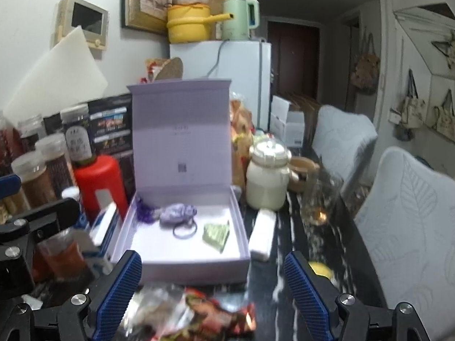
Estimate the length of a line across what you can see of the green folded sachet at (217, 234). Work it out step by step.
True span: about 4.9 cm
Opposite edges: (203, 233), (228, 236)
Span in pixels = sqrt((228 - 203)^2 + (236 - 233)^2) = 25 px
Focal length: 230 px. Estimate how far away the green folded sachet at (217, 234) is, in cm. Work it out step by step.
Distance = focal length * true span / span in pixels = 230 * 4.9 / 25 = 45.1 cm
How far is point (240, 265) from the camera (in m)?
0.33
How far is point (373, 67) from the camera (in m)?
1.47
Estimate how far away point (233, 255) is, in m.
0.40
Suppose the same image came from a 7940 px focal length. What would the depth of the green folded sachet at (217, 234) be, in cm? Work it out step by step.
Distance = focal length * true span / span in pixels = 7940 * 4.9 / 25 = 1556.2 cm
